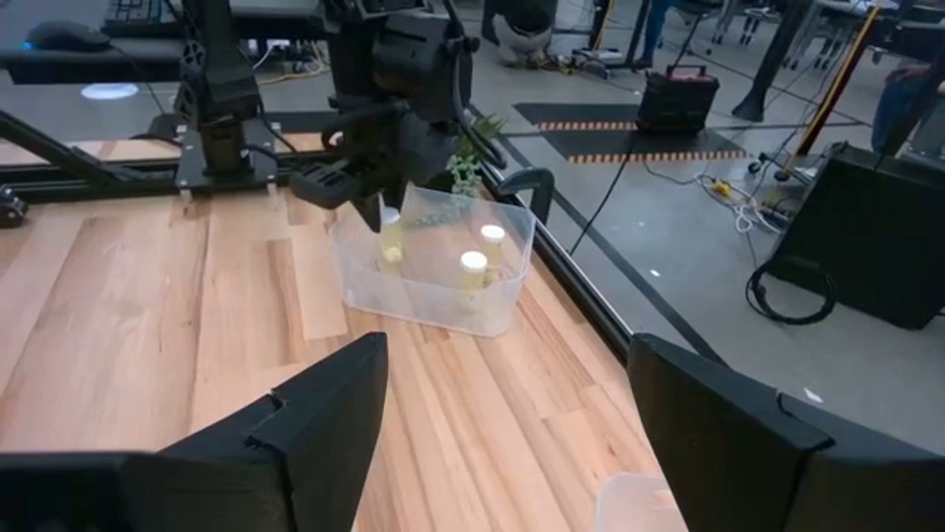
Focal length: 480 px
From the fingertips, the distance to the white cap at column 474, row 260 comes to 371 millimeters.
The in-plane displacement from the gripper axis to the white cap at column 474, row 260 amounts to 6 millimeters left and 106 millimeters down.
